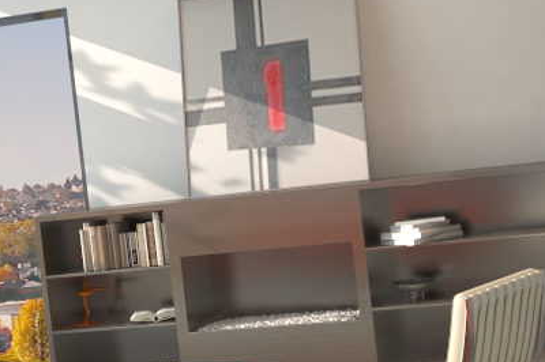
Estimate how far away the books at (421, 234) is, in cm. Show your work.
Edges: (380, 240), (462, 228)
Real size ~ 50.4 cm
Apparent size = sqrt((462 - 380)**2 + (240 - 228)**2) = 83 px
Focal length ~ 1210 px
Distance from the camera = focal length * real size / apparent size = 1210 * 50.4 / 83 = 734.7 cm
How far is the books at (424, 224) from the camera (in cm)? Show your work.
Edges: (390, 227), (448, 219)
Real size ~ 35.8 cm
Apparent size = sqrt((448 - 390)**2 + (227 - 219)**2) = 59 px
Distance from the camera = focal length * real size / apparent size = 1210 * 35.8 / 59 = 734.2 cm
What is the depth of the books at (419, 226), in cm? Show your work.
Edges: (390, 228), (450, 224)
Real size ~ 36.6 cm
Apparent size = sqrt((450 - 390)**2 + (228 - 224)**2) = 60 px
Distance from the camera = focal length * real size / apparent size = 1210 * 36.6 / 60 = 738.1 cm
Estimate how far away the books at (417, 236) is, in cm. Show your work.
Edges: (381, 236), (463, 233)
Real size ~ 50.2 cm
Apparent size = sqrt((463 - 381)**2 + (236 - 233)**2) = 82 px
Distance from the camera = focal length * real size / apparent size = 1210 * 50.2 / 82 = 740.8 cm
